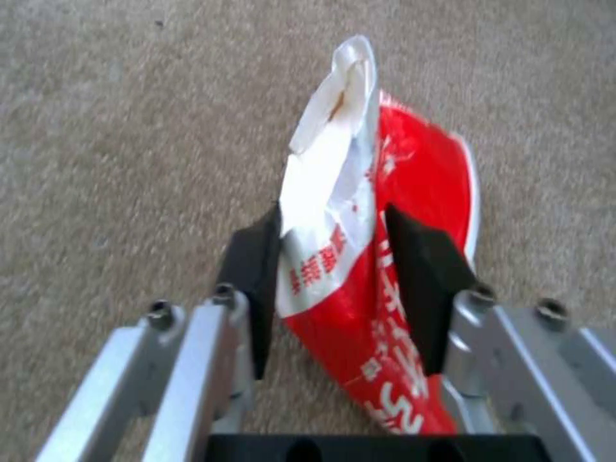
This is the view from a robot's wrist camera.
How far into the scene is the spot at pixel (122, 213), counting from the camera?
15.1 cm
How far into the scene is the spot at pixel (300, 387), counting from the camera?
13.6 cm
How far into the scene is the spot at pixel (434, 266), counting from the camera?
9.3 cm
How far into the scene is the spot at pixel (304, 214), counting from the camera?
12.6 cm
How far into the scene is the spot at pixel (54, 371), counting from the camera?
12.2 cm
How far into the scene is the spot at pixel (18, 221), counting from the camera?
14.2 cm
